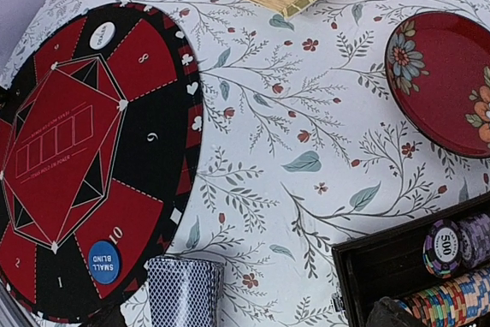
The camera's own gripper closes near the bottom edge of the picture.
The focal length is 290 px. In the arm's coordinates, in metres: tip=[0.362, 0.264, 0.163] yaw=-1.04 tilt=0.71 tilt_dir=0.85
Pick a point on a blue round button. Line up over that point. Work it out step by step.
Blue round button: pixel (104, 267)
Where the gripper would land: (294, 271)
Offset right in the picture ≈ -0.199 m
Offset up in the picture ≈ -0.004 m
Picture right, in the arm's axes = (cos(yaw), sin(yaw)) = (cos(-1.04), sin(-1.04)) = (0.506, -0.862)
Picture up, in the arm's axes = (-sin(yaw), cos(yaw)) = (0.862, 0.506)
Move = offset right · picture right + offset up · picture up = -0.199 · (0.506, -0.862) + (-0.004) · (0.862, 0.506) = (-0.104, 0.170) m
Target = tip + move = (0.362, 0.264) + (-0.104, 0.170) = (0.258, 0.434) m
Distance to move = √((-0.104)² + 0.170²) = 0.199 m
Lined up already (within 0.02 m)? 0.199 ≥ 0.02, so no
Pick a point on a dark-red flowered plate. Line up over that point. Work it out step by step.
Dark-red flowered plate: pixel (451, 71)
Where the gripper would land: (294, 271)
Offset right in the picture ≈ 0.171 m
Offset up in the picture ≈ 0.171 m
Picture right, in the arm's axes = (cos(yaw), sin(yaw)) = (cos(-1.04), sin(-1.04)) = (0.506, -0.862)
Picture up, in the arm's axes = (-sin(yaw), cos(yaw)) = (0.862, 0.506)
Move = offset right · picture right + offset up · picture up = 0.171 · (0.506, -0.862) + 0.171 · (0.862, 0.506) = (0.234, -0.061) m
Target = tip + move = (0.362, 0.264) + (0.234, -0.061) = (0.596, 0.203) m
Distance to move = √(0.234² + (-0.061)²) = 0.242 m
Lined up already (within 0.02 m)? 0.242 ≥ 0.02, so no
